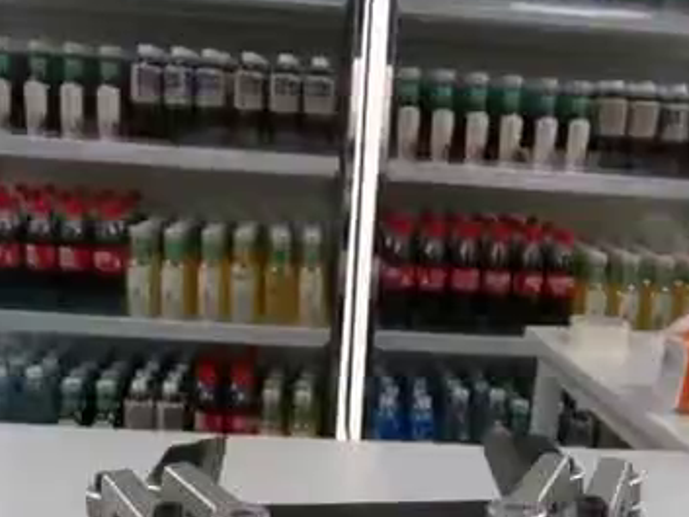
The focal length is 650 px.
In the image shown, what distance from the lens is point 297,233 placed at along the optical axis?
1416 millimetres

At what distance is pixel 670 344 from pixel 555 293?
57.2 cm

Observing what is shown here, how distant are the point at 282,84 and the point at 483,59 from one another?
1.877 feet

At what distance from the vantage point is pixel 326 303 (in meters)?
1.384

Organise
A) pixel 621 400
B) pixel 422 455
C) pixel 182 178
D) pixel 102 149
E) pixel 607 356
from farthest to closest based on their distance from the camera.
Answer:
pixel 182 178, pixel 102 149, pixel 607 356, pixel 621 400, pixel 422 455

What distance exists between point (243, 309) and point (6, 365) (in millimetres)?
552

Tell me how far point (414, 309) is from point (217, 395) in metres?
0.467

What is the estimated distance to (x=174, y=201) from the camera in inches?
65.73

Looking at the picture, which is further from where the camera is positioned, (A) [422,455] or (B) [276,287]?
(B) [276,287]

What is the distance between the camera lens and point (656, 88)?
140.8 centimetres

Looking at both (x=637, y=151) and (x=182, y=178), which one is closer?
(x=637, y=151)

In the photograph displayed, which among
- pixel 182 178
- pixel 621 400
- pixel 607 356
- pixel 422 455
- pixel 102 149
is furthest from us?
pixel 182 178

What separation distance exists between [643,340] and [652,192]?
38.7 cm

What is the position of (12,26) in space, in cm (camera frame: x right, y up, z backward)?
(-82.1, 57.0, -163.3)

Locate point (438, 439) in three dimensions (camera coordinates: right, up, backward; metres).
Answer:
(0.209, -0.405, -1.416)

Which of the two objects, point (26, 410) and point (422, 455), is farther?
point (26, 410)

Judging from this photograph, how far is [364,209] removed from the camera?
1.216 metres

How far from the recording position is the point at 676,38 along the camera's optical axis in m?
1.449

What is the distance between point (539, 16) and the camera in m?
1.395

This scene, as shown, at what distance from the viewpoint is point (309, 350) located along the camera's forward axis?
1.557m

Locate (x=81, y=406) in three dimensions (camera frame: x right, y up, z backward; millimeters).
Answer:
(-576, -324, -1383)

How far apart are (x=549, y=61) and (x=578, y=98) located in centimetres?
30.4

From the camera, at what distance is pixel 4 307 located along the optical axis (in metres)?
1.330
